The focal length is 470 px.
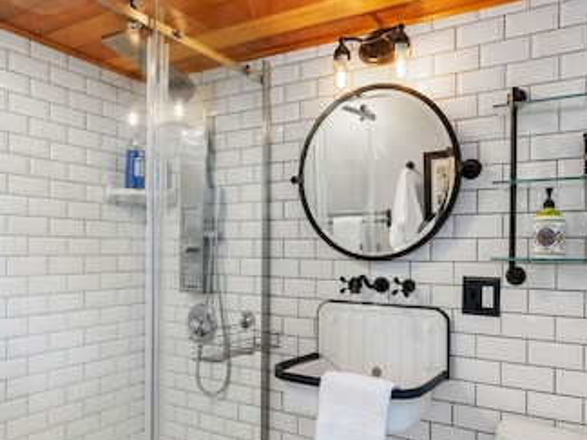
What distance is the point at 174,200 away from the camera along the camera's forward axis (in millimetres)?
1948

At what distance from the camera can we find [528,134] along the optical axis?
1.54m

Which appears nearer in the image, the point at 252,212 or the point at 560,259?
the point at 560,259

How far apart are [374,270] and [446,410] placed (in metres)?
0.59

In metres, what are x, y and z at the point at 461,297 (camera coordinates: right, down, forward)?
(0.61, 0.28, 1.63)

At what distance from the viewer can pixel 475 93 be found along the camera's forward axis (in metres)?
1.65

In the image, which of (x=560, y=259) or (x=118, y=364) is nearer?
(x=560, y=259)

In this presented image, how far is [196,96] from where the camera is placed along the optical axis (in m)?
2.12

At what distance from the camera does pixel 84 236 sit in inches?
83.2

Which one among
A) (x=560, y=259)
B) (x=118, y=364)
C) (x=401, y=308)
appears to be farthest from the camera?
(x=118, y=364)

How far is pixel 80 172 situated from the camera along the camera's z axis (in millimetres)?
2125

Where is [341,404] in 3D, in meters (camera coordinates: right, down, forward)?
(0.16, 0.61, 1.49)

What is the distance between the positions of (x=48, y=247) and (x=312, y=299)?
1.13 m

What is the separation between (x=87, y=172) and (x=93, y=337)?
719 millimetres

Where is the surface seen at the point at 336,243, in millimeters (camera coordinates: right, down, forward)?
(183, 103, 1915)

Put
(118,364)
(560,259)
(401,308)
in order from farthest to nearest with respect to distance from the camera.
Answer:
(118,364) > (401,308) > (560,259)

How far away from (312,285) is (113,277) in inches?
33.8

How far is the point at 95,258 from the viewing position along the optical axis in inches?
83.3

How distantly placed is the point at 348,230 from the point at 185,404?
0.98 meters

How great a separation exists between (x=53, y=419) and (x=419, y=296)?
5.34 feet

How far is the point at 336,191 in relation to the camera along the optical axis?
76.7 inches

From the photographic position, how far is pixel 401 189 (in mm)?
1776
